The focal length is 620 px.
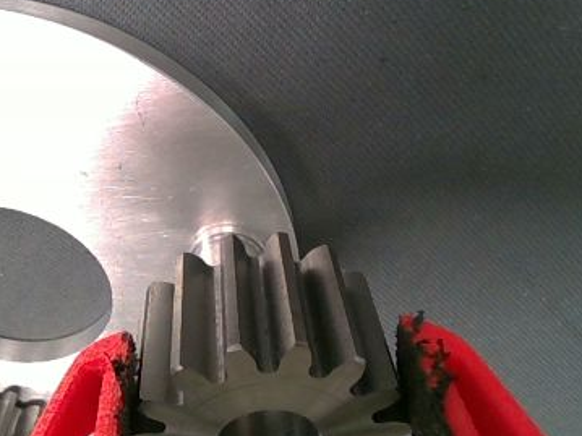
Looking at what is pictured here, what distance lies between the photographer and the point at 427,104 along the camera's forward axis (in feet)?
0.42

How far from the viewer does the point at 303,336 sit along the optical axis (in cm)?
8.3

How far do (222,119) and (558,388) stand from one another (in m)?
0.13

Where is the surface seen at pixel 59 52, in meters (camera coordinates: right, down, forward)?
(-0.041, -0.029, 0.105)

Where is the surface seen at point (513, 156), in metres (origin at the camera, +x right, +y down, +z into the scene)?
(0.046, -0.013, 0.137)

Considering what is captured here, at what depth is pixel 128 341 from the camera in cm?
8.9

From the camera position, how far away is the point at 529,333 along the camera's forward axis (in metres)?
0.17

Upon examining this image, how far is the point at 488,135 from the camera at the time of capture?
5.25 inches

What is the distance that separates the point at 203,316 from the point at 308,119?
0.172 feet

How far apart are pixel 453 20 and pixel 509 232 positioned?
0.06m

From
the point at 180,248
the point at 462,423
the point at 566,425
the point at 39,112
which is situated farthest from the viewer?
the point at 566,425

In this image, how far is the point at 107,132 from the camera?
0.12m

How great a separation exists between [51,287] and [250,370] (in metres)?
0.09

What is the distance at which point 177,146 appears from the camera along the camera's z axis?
0.390 ft

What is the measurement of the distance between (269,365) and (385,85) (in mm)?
64

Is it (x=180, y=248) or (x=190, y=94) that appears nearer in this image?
(x=190, y=94)

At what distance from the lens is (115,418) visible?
7.7 cm

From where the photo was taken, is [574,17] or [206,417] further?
[574,17]

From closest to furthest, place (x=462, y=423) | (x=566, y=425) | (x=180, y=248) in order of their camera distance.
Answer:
1. (x=462, y=423)
2. (x=180, y=248)
3. (x=566, y=425)

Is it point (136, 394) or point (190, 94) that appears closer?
point (136, 394)

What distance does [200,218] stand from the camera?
0.427 feet

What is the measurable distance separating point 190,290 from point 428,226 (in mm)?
72

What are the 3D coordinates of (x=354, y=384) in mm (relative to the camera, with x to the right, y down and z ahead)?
(8, 23, 90)
